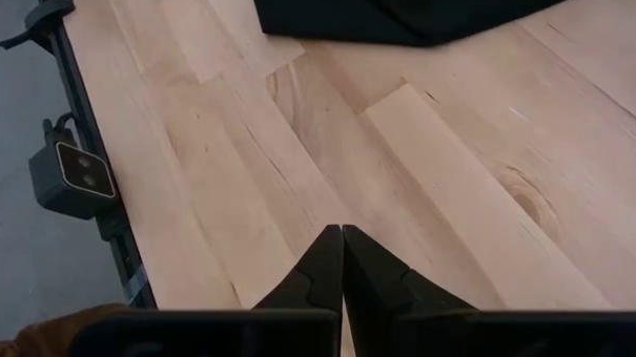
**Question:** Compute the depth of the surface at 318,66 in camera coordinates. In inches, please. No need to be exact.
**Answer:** Somewhere near 11 inches.

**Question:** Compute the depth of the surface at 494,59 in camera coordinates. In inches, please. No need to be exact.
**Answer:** Somewhere near 10 inches.

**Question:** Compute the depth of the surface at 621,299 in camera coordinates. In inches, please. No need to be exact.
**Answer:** Somewhere near 7 inches.

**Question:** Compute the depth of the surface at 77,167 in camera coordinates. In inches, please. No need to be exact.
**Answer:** Somewhere near 10 inches.

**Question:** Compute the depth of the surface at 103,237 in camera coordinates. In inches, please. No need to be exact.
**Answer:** Somewhere near 10 inches.

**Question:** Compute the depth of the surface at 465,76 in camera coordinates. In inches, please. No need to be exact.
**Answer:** Somewhere near 10 inches.

